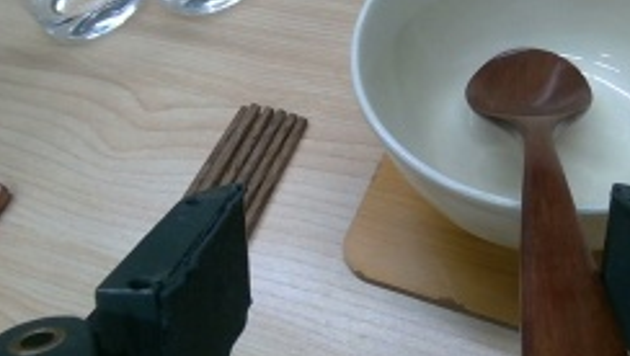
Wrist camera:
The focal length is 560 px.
[INFO] viewer distance to the cream ceramic bowl @ x=605, y=16: 19.3 cm
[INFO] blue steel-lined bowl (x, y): No blue steel-lined bowl visible
[INFO] dist the thin tan square coaster @ x=411, y=243 to point x=595, y=47: 10.0 cm
[INFO] point x=502, y=349 depth value: 17.7 cm
